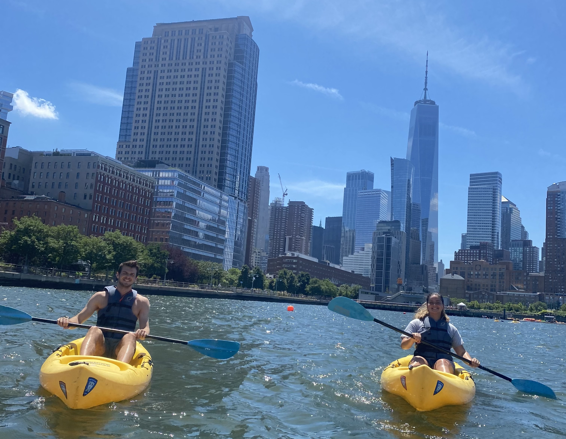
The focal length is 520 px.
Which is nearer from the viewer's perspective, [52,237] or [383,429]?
[383,429]

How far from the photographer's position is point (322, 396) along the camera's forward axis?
35.0ft

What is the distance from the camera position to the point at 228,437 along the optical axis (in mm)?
7328

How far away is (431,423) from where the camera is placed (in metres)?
8.94

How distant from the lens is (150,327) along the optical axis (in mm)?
20828

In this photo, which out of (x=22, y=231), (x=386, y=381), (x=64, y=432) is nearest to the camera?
(x=64, y=432)

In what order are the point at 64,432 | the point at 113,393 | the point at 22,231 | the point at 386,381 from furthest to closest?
the point at 22,231
the point at 386,381
the point at 113,393
the point at 64,432

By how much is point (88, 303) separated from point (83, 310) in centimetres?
21

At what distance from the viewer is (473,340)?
1284 inches

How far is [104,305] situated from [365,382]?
6508 mm

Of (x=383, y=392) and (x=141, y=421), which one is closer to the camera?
(x=141, y=421)

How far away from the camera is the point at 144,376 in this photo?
368 inches

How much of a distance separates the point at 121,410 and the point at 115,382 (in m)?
0.45

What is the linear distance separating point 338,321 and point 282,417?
119 feet

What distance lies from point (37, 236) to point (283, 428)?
66.0m

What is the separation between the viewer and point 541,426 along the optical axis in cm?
959

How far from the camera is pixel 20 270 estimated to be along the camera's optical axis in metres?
62.4

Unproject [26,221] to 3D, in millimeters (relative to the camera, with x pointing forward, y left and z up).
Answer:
(66500, 32885, -252)

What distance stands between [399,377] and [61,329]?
12.3m

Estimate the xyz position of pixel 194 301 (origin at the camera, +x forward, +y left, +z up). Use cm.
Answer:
(6662, 1145, -1056)

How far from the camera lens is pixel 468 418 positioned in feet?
31.4

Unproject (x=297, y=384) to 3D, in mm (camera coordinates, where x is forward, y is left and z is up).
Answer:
(11648, -318, -3710)
